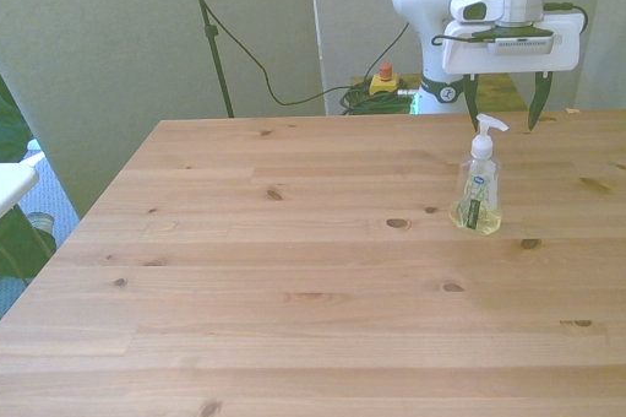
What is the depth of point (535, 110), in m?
0.74
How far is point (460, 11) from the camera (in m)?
0.66
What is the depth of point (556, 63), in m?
0.70
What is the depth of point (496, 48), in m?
0.69
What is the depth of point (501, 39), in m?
0.69
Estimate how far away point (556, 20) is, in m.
0.67
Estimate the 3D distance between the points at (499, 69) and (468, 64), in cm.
4.6
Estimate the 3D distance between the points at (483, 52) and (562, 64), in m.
0.12
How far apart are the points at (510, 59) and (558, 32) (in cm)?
7.3
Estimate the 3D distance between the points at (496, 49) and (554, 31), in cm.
8.2
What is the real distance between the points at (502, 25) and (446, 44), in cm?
8.1
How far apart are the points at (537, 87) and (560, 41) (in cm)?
7.5
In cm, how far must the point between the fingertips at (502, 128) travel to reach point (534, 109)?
5.7
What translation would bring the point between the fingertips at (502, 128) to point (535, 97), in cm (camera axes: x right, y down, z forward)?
4.0, -4.5, -3.7
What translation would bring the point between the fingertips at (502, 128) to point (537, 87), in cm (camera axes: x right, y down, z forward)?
4.0, -5.9, -4.4
